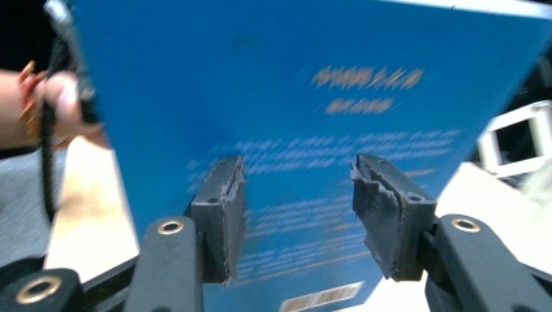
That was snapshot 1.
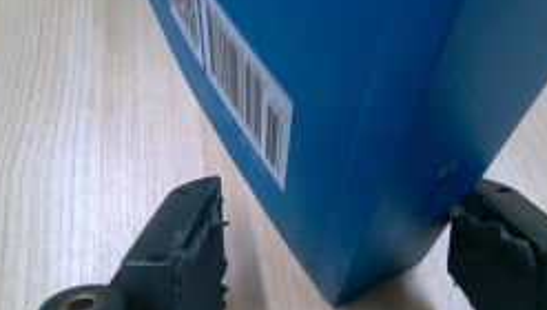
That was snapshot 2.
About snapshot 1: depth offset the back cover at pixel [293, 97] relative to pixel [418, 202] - 3.9cm
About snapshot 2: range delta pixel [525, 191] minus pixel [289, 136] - 5.0cm
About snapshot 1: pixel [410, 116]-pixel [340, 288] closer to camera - pixel [410, 116]
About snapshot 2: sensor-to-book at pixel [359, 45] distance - 5.4cm
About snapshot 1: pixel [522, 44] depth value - 11.9cm
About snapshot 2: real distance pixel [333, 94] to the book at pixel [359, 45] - 1.0cm
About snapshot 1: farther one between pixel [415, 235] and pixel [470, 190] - pixel [470, 190]
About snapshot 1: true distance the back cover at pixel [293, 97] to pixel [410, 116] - 5.8cm
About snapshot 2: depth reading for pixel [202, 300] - 7.5cm
